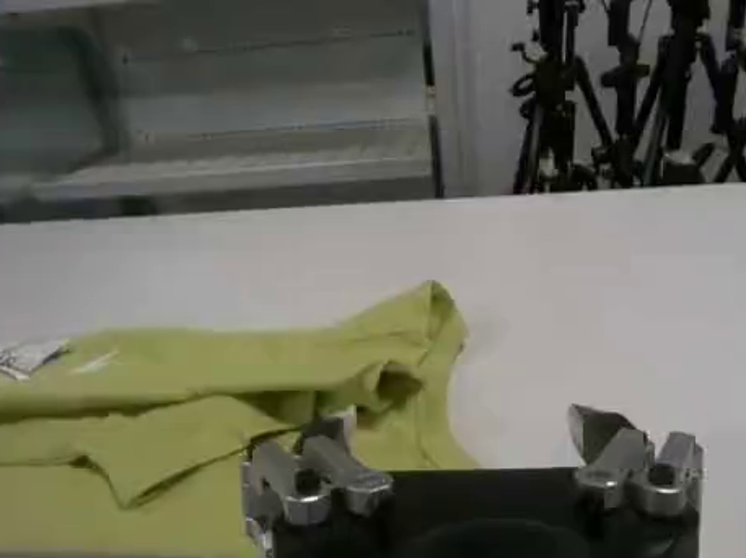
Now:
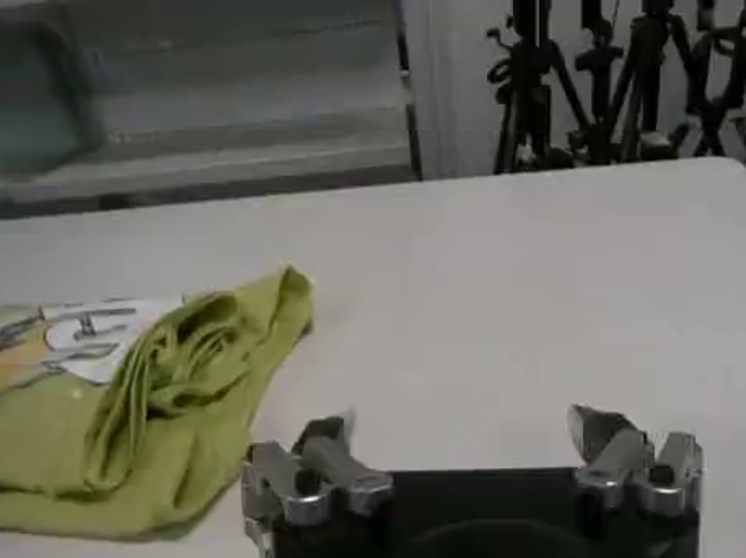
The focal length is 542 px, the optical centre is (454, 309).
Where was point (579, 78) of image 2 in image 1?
[603, 95]
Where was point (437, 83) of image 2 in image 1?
[460, 95]
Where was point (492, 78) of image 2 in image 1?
[516, 92]
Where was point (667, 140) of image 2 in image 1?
[691, 159]
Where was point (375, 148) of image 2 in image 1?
[397, 159]
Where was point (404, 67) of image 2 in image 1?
[429, 78]
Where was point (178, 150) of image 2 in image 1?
[201, 154]
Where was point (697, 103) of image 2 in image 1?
[723, 122]
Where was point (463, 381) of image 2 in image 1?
[486, 417]
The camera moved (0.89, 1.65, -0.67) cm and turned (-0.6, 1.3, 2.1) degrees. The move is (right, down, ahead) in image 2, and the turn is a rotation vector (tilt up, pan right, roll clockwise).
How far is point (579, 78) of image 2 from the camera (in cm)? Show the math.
In image 1: (603, 95)
Lens distortion: small
With the camera's turn undone = (603, 95) rotated by (0.6, -1.3, -2.1) degrees = (582, 85)
Parallax in y = 85 - 78 = 7 px, too small to triangulate
Depth ≈ 138.2 cm
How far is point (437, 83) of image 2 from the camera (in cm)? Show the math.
In image 1: (460, 95)
Lens distortion: small
With the camera's turn undone = (460, 95) rotated by (0.6, -1.3, -2.1) degrees = (440, 89)
Parallax in y = 89 - 83 = 6 px, too small to triangulate
Depth ≈ 142.3 cm
